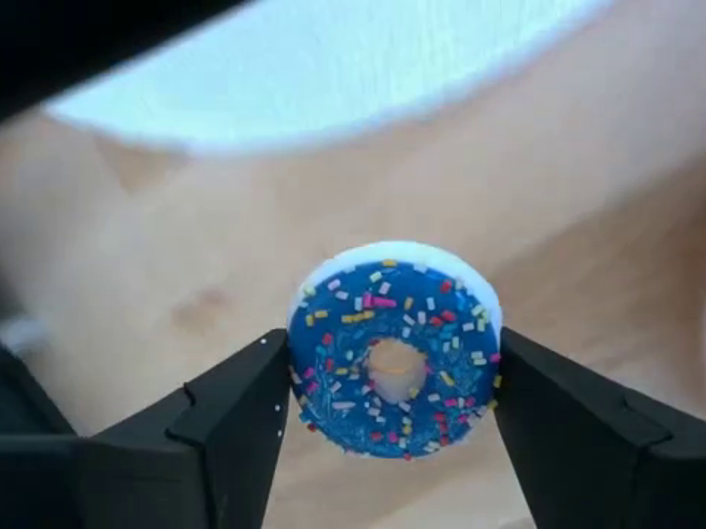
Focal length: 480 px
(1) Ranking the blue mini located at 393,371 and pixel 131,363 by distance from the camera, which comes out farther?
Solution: pixel 131,363
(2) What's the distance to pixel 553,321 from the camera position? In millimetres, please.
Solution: 157 mm or so.
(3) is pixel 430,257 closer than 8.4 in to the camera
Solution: yes
